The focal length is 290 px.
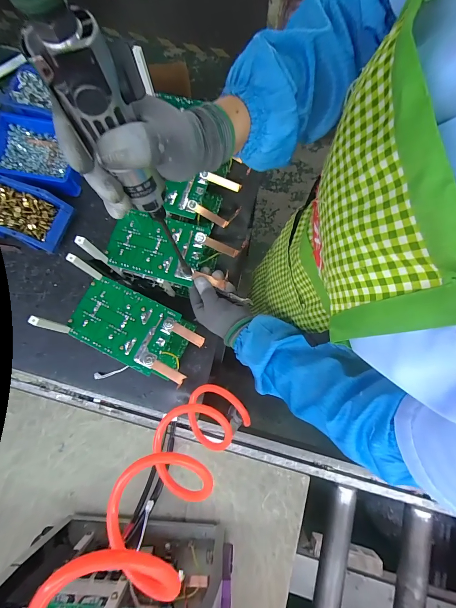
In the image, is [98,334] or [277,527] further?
[277,527]

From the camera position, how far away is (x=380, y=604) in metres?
0.682

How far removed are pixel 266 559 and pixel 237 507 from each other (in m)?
0.093

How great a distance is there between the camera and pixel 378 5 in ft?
0.771

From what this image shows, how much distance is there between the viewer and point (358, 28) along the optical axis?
0.247m

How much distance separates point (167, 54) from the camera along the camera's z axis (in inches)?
64.55

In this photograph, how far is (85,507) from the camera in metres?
0.547

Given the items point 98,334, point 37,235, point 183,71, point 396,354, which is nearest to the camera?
point 396,354

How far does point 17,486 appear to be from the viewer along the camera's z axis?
22.59 inches

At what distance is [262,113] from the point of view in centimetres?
25.9

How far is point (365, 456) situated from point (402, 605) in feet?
1.581

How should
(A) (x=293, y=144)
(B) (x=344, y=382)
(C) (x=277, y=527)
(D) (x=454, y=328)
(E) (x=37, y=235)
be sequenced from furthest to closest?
(E) (x=37, y=235) > (C) (x=277, y=527) > (B) (x=344, y=382) > (A) (x=293, y=144) > (D) (x=454, y=328)

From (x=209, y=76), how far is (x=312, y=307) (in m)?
1.813

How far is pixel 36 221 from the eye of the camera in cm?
61.5

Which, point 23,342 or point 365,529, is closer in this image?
point 23,342

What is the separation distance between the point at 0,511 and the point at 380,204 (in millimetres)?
804

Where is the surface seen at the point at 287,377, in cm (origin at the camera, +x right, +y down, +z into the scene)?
(7.6, 9.4, 37.7)

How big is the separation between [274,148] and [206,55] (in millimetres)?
1745

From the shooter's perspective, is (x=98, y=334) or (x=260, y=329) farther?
(x=98, y=334)

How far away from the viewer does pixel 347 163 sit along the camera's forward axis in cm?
20.6

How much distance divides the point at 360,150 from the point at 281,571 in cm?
67.0

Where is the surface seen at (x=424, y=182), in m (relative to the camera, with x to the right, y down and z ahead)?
(0.101, -0.062, 0.151)

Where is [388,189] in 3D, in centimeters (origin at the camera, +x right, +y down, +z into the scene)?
(9.6, -6.9, 17.6)
